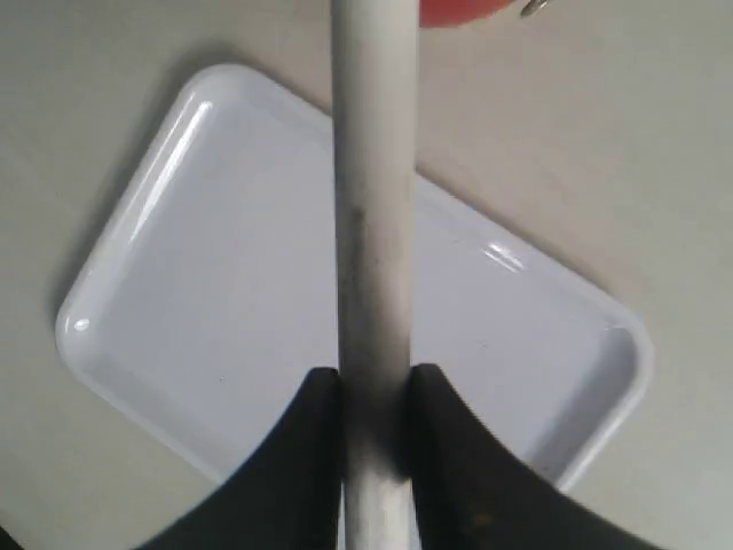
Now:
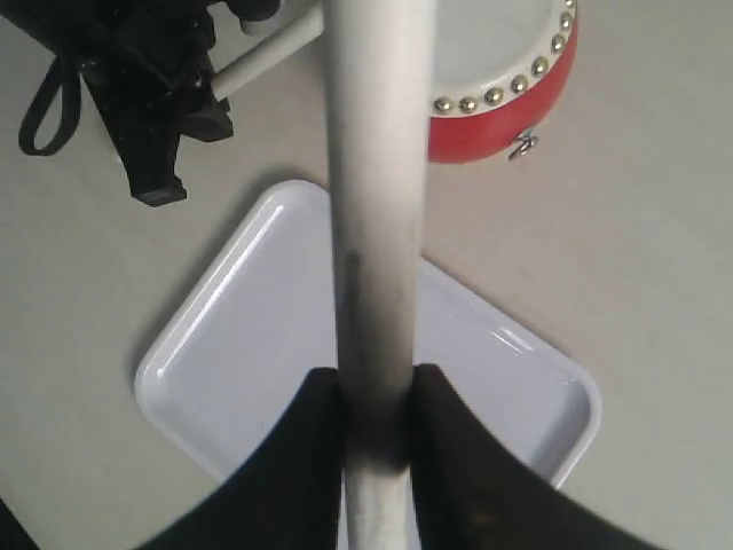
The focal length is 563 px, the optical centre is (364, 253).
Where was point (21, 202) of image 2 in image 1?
out of view
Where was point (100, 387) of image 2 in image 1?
[23, 339]
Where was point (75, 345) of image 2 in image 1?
out of view
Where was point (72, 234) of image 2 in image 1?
out of view
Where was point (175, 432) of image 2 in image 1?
[116, 391]
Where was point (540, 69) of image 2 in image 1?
out of view
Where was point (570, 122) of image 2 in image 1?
out of view
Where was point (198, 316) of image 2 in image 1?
[125, 251]
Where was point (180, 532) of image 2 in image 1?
on the gripper
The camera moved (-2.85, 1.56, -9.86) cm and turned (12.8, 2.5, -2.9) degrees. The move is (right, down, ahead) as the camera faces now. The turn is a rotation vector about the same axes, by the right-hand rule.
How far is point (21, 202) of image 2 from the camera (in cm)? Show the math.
Match in image 1: out of view, so can't triangulate
Estimated depth ≈ 42.9 cm
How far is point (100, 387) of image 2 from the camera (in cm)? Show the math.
Match in image 1: (23, 339)
Lens distortion: small
Without the rotation = (23, 339) rotated by (-12.8, -2.5, 2.9) degrees = (-41, 459)
Parallax in x = -41 − 100 = -141 px
Pixels from centre = -41 − 364 = -405 px
Depth = (focal length × move right − pixels from centre × move ahead) ÷ parallax = (563 × (-2.85) − (-405) × (-9.86)) ÷ (-141) = (-1604.55 − 3993.3) ÷ (-141) = -5597.85 ÷ (-141) = 39.7 cm
